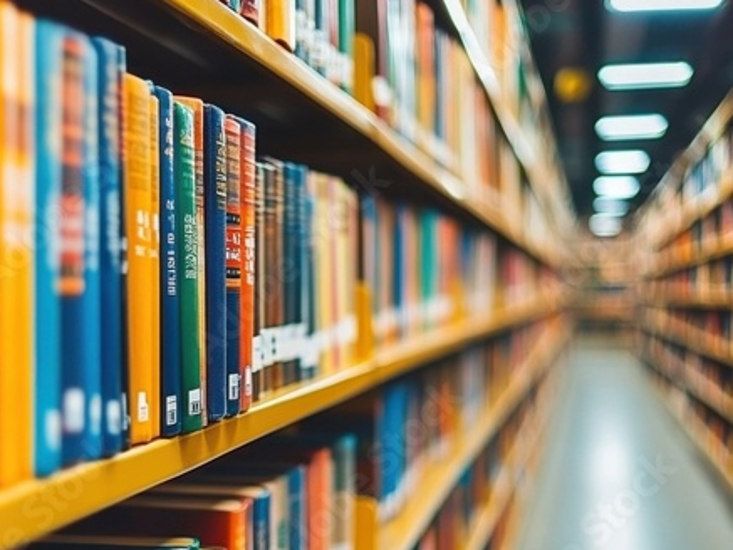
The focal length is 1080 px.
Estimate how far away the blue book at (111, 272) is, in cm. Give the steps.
Opposite edges: (108, 40), (116, 454)
Physical size: about 29.2 cm
Apparent size = sqrt((116 - 108)^2 + (454 - 40)^2) = 414 px
Depth = focal length * physical size / apparent size = 1080 * 29.2 / 414 = 76.2 cm
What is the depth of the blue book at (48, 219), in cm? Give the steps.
Opposite edges: (48, 19), (48, 473)
Physical size: about 28.6 cm
Apparent size = 473 - 19 = 454 px
Depth = focal length * physical size / apparent size = 1080 * 28.6 / 454 = 68.0 cm
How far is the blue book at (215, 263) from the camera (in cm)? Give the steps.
Opposite edges: (215, 105), (215, 422)
Physical size: about 29.4 cm
Apparent size = 422 - 105 = 317 px
Depth = focal length * physical size / apparent size = 1080 * 29.4 / 317 = 100.2 cm
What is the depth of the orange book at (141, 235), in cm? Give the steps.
Opposite edges: (139, 77), (146, 442)
Physical size: about 28.1 cm
Apparent size = sqrt((146 - 139)^2 + (442 - 77)^2) = 365 px
Depth = focal length * physical size / apparent size = 1080 * 28.1 / 365 = 83.1 cm
